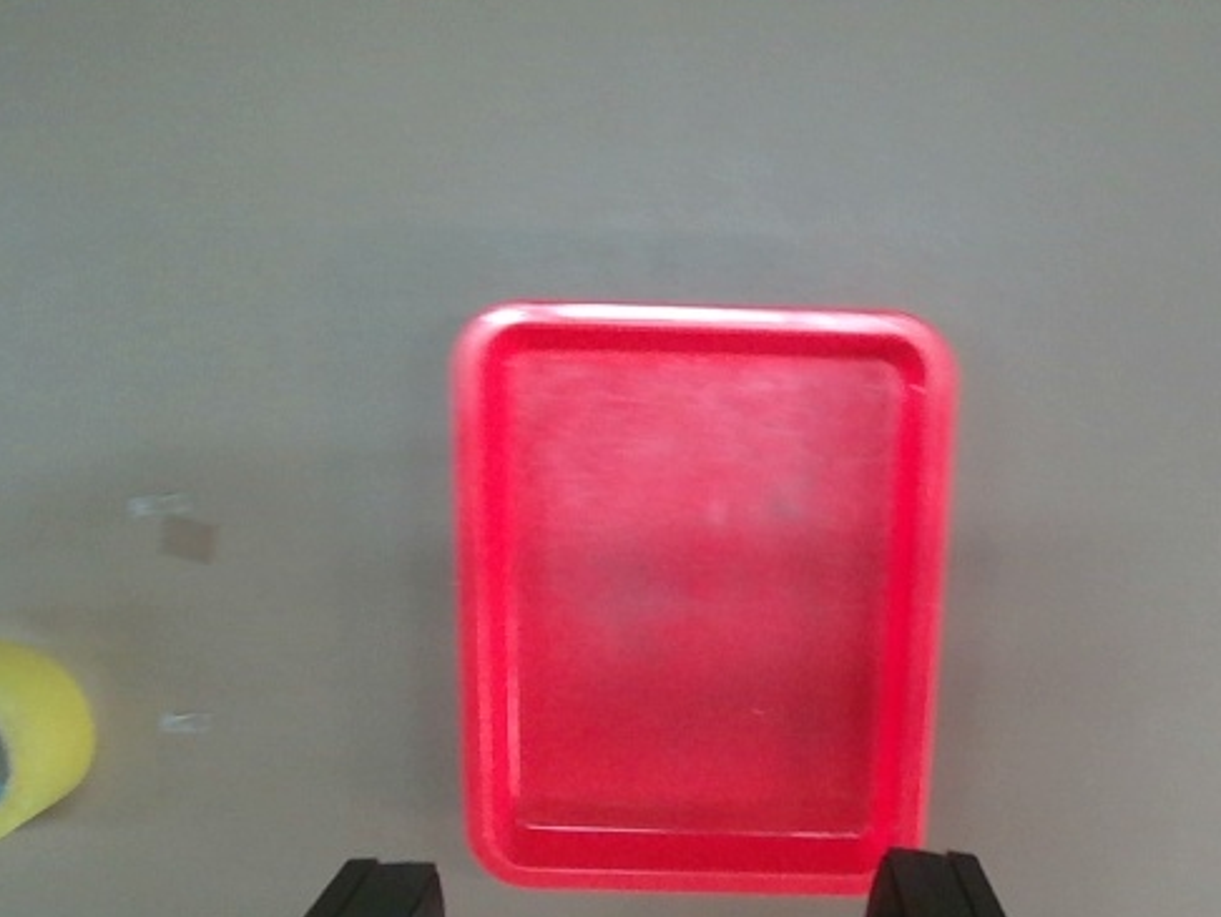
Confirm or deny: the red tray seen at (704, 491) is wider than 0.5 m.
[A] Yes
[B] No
[B]
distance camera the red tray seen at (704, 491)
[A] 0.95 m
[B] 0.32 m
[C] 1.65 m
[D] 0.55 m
[D]
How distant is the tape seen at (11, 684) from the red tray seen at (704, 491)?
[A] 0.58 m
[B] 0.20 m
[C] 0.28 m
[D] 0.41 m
[D]
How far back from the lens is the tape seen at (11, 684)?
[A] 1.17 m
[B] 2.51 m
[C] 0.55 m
[C]
